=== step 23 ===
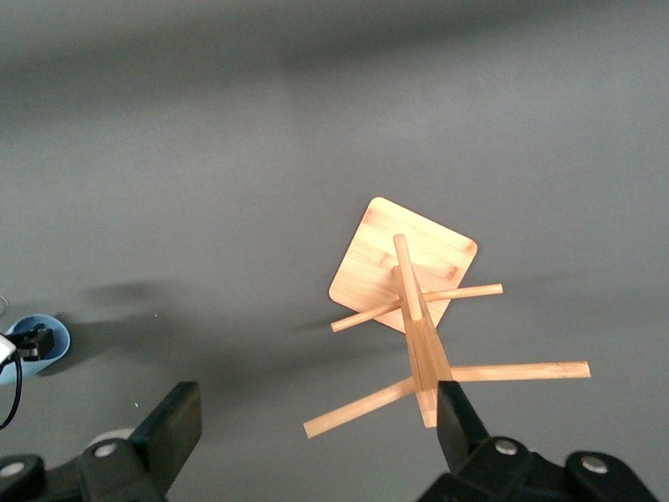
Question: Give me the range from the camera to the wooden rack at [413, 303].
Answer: approximately 34.9cm

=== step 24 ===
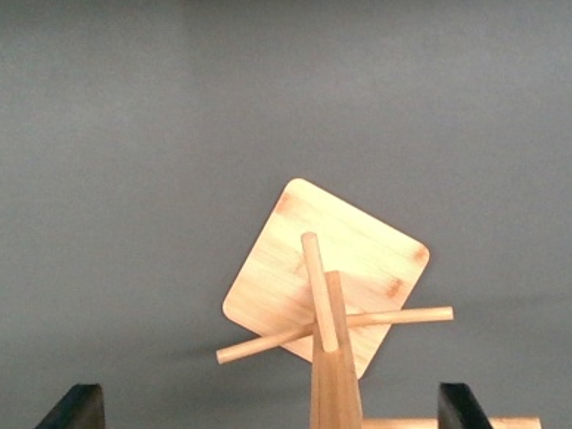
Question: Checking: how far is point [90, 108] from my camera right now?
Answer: approximately 58.6cm

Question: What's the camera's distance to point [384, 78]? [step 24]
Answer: approximately 57.0cm

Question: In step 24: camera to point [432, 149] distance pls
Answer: approximately 57.5cm

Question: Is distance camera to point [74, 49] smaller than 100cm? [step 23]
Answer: yes

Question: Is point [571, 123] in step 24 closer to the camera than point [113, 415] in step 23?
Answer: yes

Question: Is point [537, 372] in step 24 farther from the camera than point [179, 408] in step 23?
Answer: yes

